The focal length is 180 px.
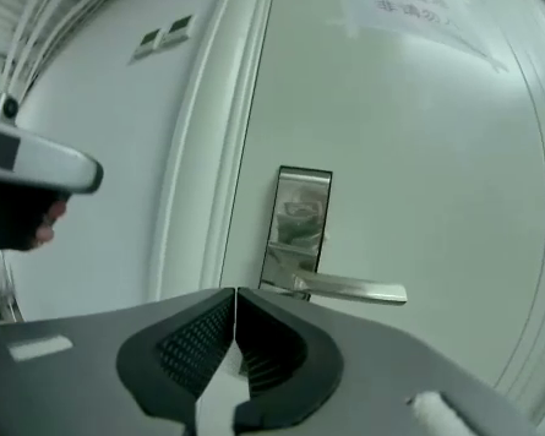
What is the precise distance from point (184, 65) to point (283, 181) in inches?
12.47

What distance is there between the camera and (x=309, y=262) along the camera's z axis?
0.230 metres

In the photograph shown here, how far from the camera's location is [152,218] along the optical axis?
27.8 cm

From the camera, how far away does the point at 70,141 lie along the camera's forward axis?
1.219ft

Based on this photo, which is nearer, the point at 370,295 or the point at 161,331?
the point at 161,331

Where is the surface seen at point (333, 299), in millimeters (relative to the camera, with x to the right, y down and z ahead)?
(82, 106, 236)

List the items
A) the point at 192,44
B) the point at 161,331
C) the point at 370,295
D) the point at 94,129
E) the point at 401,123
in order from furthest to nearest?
1. the point at 94,129
2. the point at 192,44
3. the point at 401,123
4. the point at 370,295
5. the point at 161,331

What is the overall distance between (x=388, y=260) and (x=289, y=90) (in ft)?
0.858

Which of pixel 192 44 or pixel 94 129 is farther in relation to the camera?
pixel 94 129

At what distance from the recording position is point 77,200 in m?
0.344

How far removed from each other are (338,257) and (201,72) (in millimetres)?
349

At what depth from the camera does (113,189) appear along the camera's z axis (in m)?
0.306

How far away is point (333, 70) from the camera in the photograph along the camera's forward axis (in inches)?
8.71

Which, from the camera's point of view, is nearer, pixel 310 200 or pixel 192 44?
pixel 310 200

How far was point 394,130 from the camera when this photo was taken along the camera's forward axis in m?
0.207

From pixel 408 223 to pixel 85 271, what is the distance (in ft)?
2.201

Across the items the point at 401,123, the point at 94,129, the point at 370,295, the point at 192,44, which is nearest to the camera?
the point at 370,295

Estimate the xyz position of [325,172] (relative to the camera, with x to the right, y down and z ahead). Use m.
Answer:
(0.067, -0.056, 0.228)

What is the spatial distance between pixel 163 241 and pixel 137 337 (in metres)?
0.231

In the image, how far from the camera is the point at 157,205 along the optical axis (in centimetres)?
27.6

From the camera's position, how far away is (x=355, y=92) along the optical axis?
216mm

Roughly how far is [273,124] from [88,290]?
57.9 centimetres

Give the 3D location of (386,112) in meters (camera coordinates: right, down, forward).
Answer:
(0.155, -0.133, 0.209)
